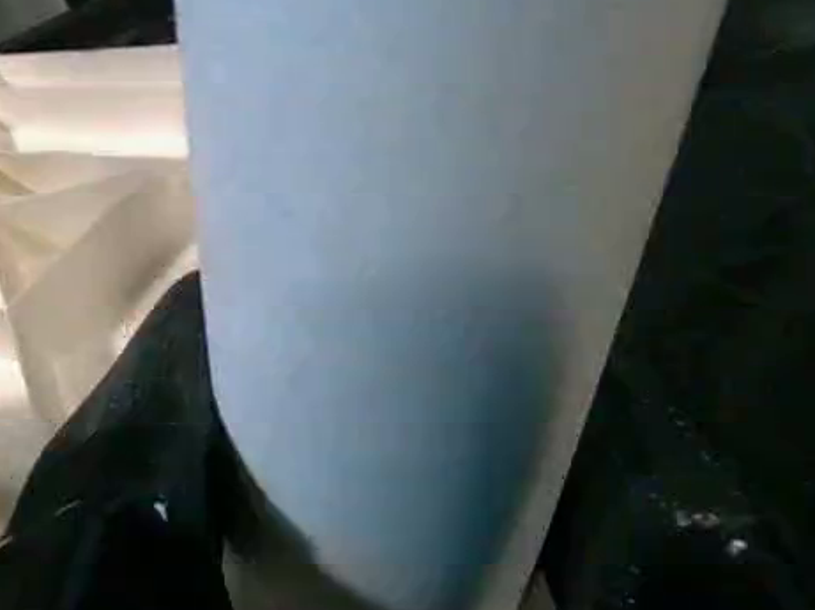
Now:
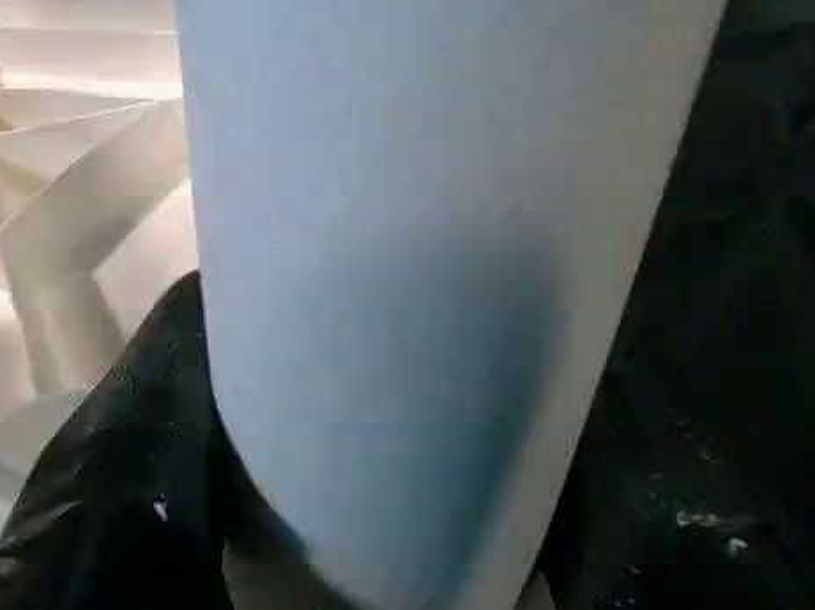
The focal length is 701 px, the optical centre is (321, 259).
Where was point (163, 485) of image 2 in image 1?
on the gripper
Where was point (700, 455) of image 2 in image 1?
on the gripper
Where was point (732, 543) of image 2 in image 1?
on the gripper
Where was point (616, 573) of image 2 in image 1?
on the gripper
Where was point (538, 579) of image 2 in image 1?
on the gripper
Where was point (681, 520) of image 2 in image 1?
on the gripper
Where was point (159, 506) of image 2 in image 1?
on the gripper
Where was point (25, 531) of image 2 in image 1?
on the gripper
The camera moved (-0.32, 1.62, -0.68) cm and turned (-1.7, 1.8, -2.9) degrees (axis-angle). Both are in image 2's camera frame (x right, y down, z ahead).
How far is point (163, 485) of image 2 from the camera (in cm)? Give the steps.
In image 1: it moves with the camera, so can't triangulate
Depth by eye ≈ 6.3 cm
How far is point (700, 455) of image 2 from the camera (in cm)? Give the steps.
In image 1: it moves with the camera, so can't triangulate
Depth by eye ≈ 6.4 cm
